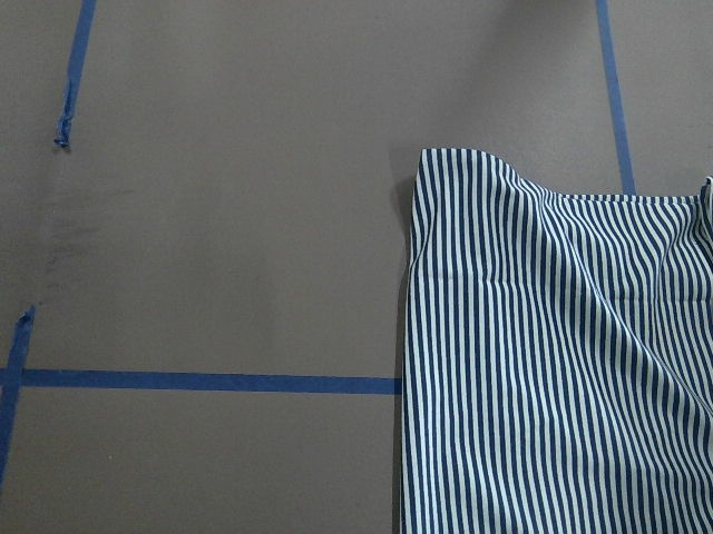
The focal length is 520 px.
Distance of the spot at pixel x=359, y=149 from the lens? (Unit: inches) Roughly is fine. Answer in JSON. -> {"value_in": 14}
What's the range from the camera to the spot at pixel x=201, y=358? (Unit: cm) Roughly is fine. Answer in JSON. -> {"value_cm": 31}
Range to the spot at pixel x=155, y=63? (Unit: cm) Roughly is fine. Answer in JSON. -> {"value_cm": 37}
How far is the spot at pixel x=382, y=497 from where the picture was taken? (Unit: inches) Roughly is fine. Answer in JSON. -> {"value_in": 12}
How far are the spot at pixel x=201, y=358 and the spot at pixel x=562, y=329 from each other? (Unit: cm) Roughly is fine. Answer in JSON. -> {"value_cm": 23}
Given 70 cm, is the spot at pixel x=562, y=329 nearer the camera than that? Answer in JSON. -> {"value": true}
